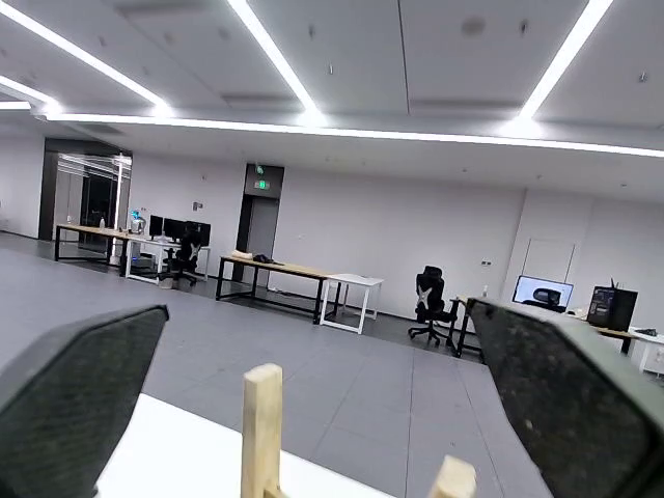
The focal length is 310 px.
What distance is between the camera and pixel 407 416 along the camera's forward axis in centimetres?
174.8

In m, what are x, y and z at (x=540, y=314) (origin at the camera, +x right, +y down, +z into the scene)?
(0.048, 0.009, 0.071)

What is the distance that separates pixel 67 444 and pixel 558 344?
0.308 ft

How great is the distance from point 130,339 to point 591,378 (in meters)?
0.098

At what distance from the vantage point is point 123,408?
76 mm

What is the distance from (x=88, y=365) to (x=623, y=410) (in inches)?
3.80

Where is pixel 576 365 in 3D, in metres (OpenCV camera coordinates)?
(0.046, 0.017, 0.058)

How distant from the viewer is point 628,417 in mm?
49

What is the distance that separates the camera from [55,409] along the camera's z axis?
0.176 ft

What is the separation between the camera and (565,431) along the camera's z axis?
0.195 ft

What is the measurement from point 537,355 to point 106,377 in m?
0.093

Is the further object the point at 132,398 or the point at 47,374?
the point at 132,398

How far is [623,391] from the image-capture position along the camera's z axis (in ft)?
0.167

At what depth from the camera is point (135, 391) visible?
8.1 cm

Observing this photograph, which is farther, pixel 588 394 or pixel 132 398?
pixel 132 398

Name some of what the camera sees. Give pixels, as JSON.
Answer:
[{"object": "green illuminated sign", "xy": [261, 186]}, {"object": "doorway", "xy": [260, 229]}]

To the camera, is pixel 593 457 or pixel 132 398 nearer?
pixel 593 457

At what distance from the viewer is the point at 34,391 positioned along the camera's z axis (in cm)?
5.0
